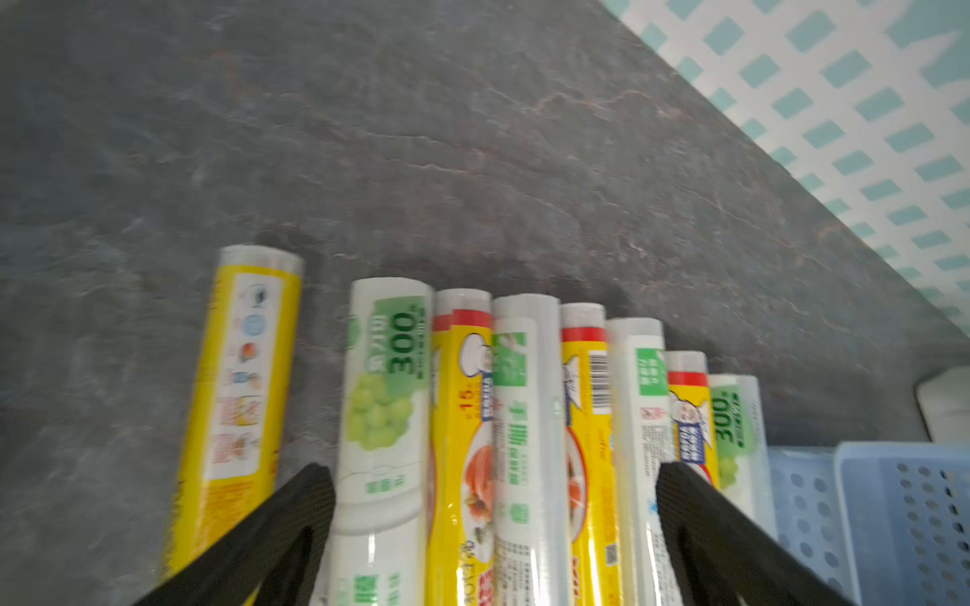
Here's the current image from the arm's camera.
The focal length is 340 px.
Q: How far do I need to slide sideways to line up with the roll near x=530, y=415, in inches?
A: right by 1.0 inches
Q: How far ahead of the fingertips, in the direction they point, is the roll near x=530, y=415, in inches?
A: 3.6 inches
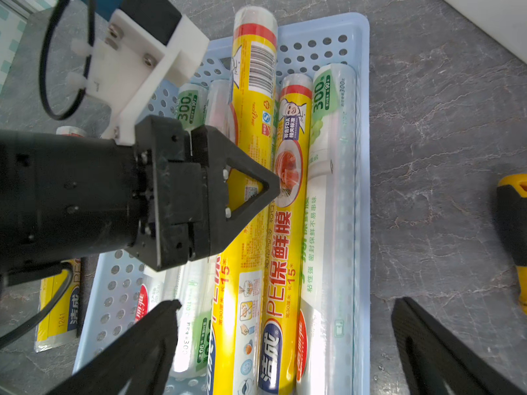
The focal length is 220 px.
Q: How far do I need to slide sideways to line up with the yellow-and-black screwdriver, in inches?
A: right by 7.6 inches
Q: How far ahead of the fingertips, in the direction they point, is the yellow-and-black screwdriver, in inches?
A: 3.5 inches
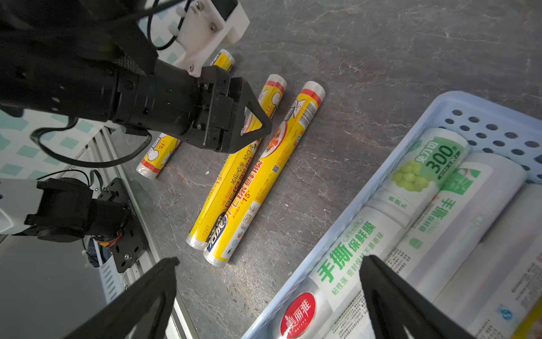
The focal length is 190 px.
Q: How far do I need to slide sideways to line up with the light-blue basket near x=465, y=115, in inches?
A: right by 8.1 inches
Q: How far ahead of the fingertips, in the direction they point, is the light-blue basket, in inches?
A: 5.4 inches
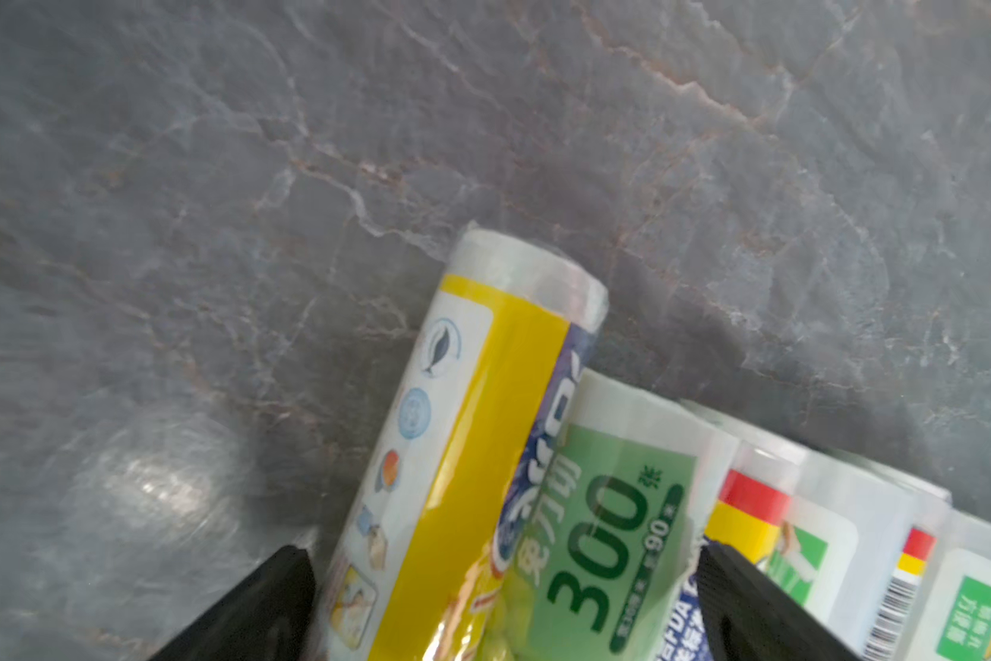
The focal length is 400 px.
Q: How far do I need to slide sideways to line up with the roll near x=449, y=494, in inches?
A: left by 0.4 inches
